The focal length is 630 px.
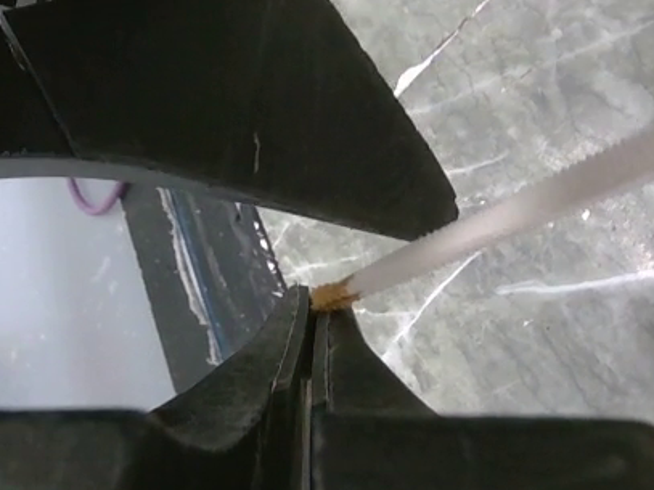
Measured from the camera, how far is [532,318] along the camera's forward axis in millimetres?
223

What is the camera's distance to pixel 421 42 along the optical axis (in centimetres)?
26.3

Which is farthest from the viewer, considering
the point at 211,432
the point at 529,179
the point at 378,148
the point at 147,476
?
the point at 529,179

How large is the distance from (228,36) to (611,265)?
14.8 centimetres

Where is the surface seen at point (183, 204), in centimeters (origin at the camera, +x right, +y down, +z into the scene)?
(-8.8, -2.5, 39.0)

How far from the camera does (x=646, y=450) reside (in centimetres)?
3.3

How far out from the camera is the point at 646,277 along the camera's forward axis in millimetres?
195

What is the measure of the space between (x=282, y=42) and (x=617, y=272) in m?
0.139

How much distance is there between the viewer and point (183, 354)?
0.383 metres

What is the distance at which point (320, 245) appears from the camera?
11.99 inches

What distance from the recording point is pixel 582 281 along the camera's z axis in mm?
210

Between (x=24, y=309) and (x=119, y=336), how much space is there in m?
0.194

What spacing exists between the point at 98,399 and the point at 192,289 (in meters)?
0.151

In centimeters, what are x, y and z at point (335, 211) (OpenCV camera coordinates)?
(0.2, -0.7, 12.1)

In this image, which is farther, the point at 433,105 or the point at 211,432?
the point at 433,105

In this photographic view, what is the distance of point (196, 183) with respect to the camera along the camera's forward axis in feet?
0.362

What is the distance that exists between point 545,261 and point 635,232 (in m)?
0.032

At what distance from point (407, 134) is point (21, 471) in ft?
0.367

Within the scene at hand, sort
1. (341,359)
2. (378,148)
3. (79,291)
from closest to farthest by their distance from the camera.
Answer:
(341,359)
(378,148)
(79,291)

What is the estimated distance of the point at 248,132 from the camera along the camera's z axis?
4.49 inches

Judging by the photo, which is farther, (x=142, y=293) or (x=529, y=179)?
(x=142, y=293)

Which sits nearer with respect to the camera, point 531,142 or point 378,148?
point 378,148

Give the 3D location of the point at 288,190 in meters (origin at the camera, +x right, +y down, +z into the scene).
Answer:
(-0.007, -0.010, 0.116)
